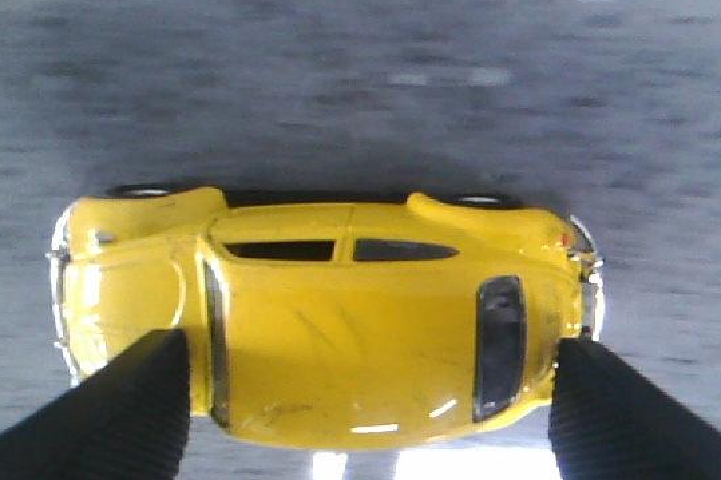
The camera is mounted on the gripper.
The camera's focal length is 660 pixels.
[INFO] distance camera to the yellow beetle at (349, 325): 0.112 m
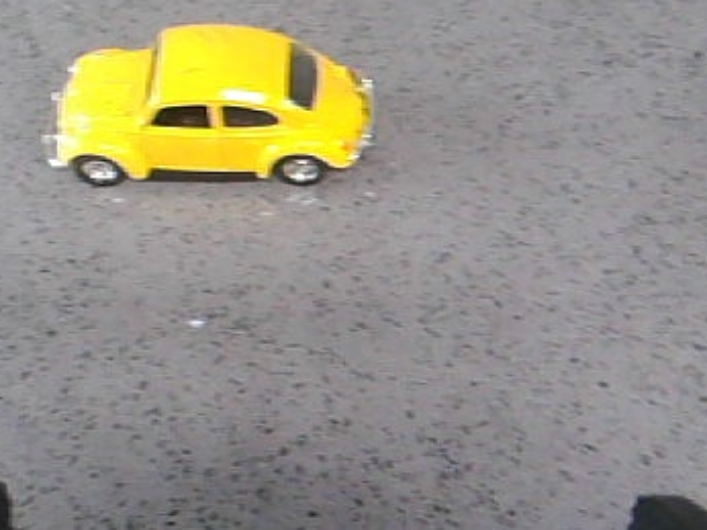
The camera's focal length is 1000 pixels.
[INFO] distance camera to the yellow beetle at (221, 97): 0.316 m
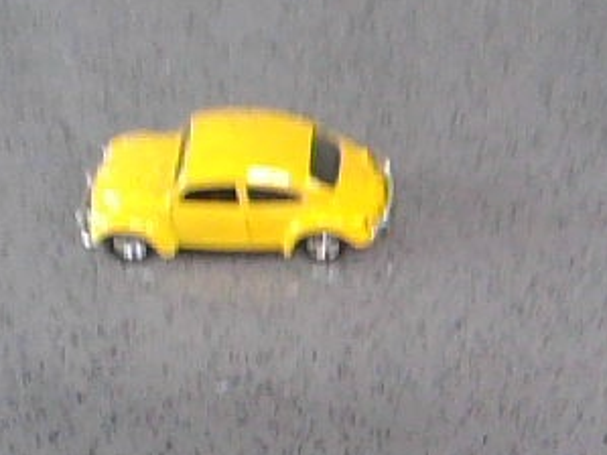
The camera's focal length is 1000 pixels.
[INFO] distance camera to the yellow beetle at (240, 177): 0.332 m
